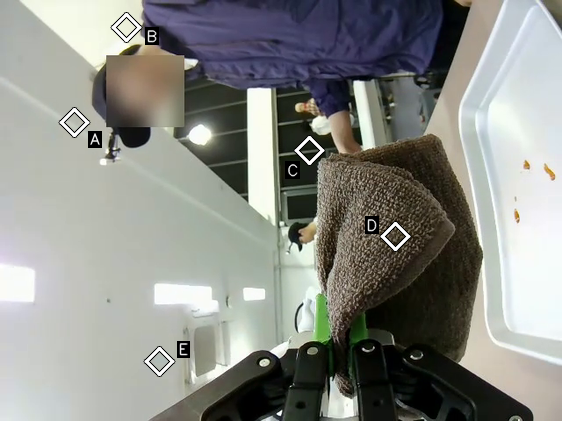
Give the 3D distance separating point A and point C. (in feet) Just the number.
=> 18.8
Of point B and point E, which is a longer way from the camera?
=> point B
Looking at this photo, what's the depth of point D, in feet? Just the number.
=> 0.3
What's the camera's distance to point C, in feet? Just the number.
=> 22.8
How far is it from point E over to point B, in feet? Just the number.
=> 11.4
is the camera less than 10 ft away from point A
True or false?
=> True
